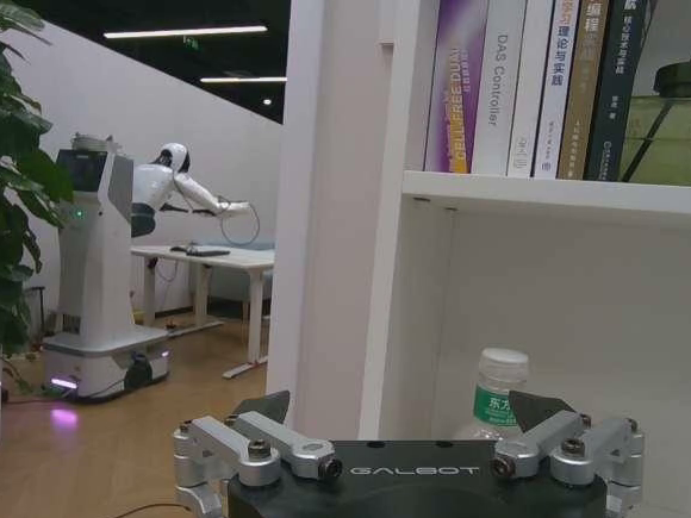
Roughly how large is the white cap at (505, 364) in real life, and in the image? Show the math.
True size ≈ 4.0 cm
Edges: (479, 364), (528, 364)
Size in the image = 528 - 479 = 49 px
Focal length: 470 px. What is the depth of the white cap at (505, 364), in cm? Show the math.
Distance from the camera = focal length * true size / size in the image = 470 * 4.0 / 49 = 38.4 cm
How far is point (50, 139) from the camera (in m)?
3.184
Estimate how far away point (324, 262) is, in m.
0.676
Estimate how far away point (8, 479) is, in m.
1.695
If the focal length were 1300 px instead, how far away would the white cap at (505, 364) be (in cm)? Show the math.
Distance from the camera = focal length * true size / size in the image = 1300 * 4.0 / 49 = 106.1 cm
